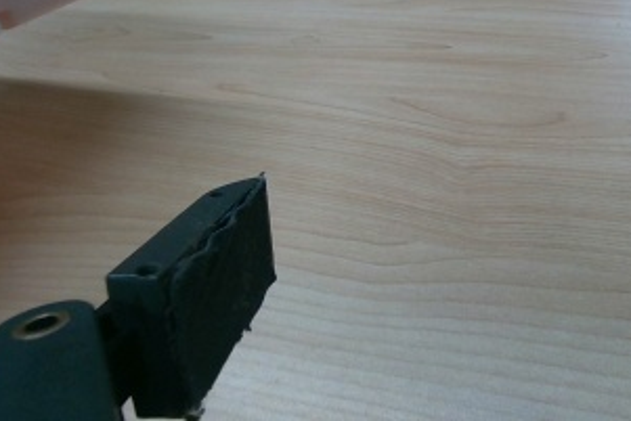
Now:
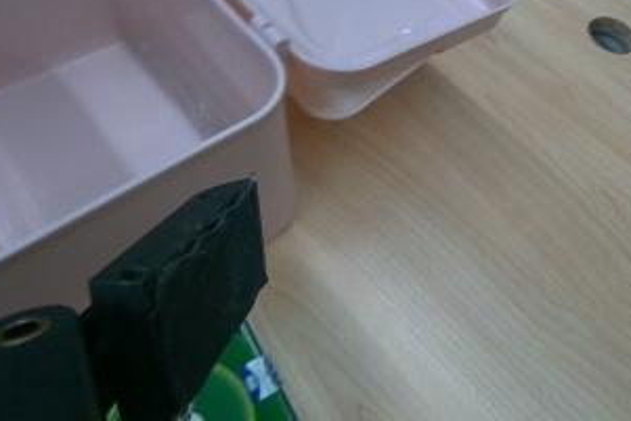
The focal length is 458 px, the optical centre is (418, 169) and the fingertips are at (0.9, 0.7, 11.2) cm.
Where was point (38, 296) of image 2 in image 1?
out of view
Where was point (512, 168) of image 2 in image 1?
[272, 136]
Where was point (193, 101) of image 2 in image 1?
out of view
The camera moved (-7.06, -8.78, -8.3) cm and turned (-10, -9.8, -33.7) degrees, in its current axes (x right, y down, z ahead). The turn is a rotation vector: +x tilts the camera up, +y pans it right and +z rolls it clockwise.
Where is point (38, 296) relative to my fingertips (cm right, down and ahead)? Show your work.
Match in image 1: out of view, so can't triangulate
Depth ≈ 17.5 cm
Right of the camera ≈ -14.7 cm
Down from the camera ≈ 4.9 cm
From the fingertips = (right, down, depth) - fingertips = (-14.7, 4.9, 17.5) - (0.9, 0.7, 11.2) = (-15.6, 4.2, 6.3) cm
Would closing now pinch that exact spot? no
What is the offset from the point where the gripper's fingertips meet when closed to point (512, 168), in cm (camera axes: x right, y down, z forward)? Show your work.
Match in image 1: (272, 136)
Lens distortion: small
Corrected for the turn = (272, 136) rotated by (10, 9.8, 33.7) degrees = (412, 6)
Disparity in y = 6 - 168 = -162 px
Pixels from centre = 6 - 169 = -163 px
Depth = (focal length · move down - pixels from centre · move ahead) / disparity = (458 · (-8.78) - (-163) · (-8.3)) / (-162) = (-4021.24 - 1352.9) / (-162) = -5374.14 / (-162) = 33.2 cm
Right of the camera = (x - centre x) · depth / focal length = (512 - 418) · 33.2 / 458 = 6.8 cm
Down from the camera = (y - centre y) · depth / focal length = (168 - 169) · 33.2 / 458 = -0.1 cm
From the fingertips = (right, down, depth) - fingertips = (6.8, -0.1, 33.2) - (0.9, 0.7, 11.2) = (5.9, -0.8, 22.0) cm
Would closing now pinch that exact spot? no
